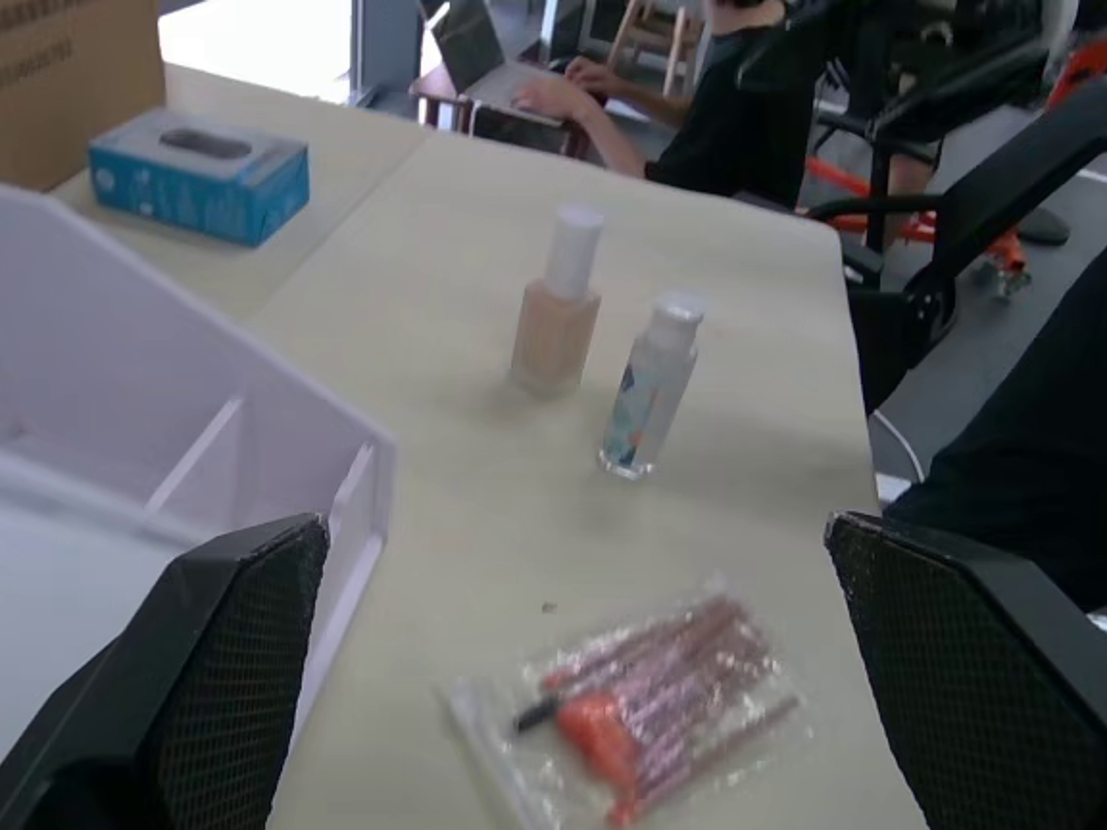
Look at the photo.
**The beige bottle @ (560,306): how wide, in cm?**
4.1 centimeters wide.

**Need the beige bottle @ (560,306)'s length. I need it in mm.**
I make the beige bottle @ (560,306) about 108 millimeters.

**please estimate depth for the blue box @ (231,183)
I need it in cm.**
Maybe 49.0 centimeters.

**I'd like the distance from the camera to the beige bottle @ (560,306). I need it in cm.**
I'd estimate 41.5 centimeters.

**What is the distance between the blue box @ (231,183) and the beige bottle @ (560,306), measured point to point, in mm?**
Best guess: 240 millimeters.

